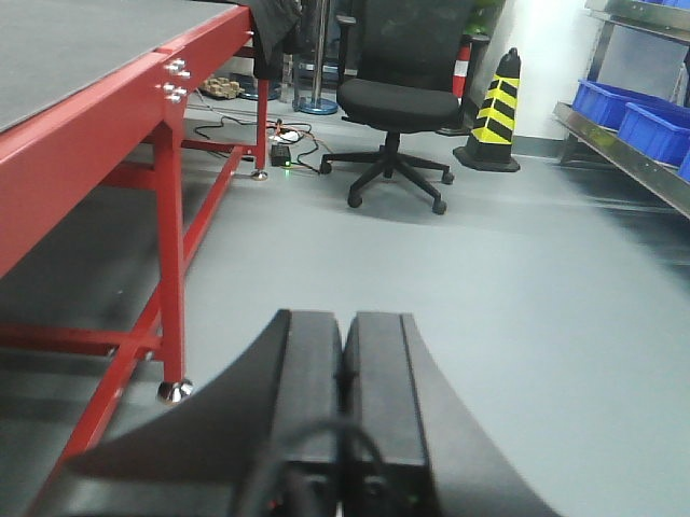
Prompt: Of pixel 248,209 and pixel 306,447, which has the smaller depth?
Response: Pixel 306,447

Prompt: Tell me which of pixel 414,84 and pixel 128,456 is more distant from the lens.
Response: Pixel 414,84

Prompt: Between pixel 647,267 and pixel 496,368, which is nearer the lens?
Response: Pixel 496,368

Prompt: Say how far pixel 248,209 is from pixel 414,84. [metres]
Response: 0.93 m

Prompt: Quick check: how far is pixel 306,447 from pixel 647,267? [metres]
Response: 2.39 m

